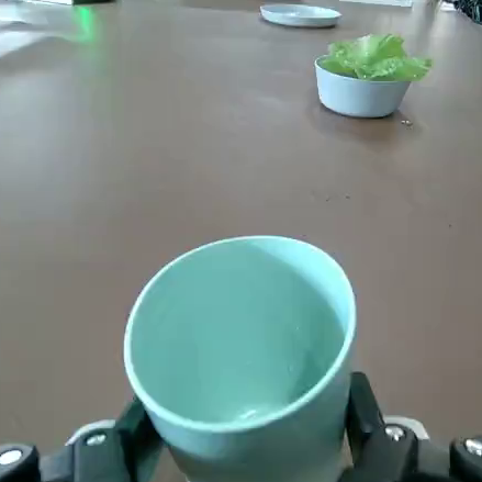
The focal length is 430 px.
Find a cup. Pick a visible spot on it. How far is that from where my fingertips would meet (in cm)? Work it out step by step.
Where the fingertips would meet: at (260, 385), depth ≈ 15.6 cm
Cup: at (242, 328), depth ≈ 16.2 cm
Ahead = object depth - fingertip depth = 16.2 - 15.6 = 0.6 cm
Right of the fingertips ≈ -0.7 cm
Down from the fingertips ≈ -2.0 cm
Total distance = sqrt(ahead^2 + right^2 + down^2) = sqrt(0.6^2 + (-0.7)^2 + (-2.0)^2) = 2.2 cm
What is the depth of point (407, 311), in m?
0.249
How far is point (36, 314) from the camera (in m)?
0.228
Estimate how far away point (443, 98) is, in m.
0.581
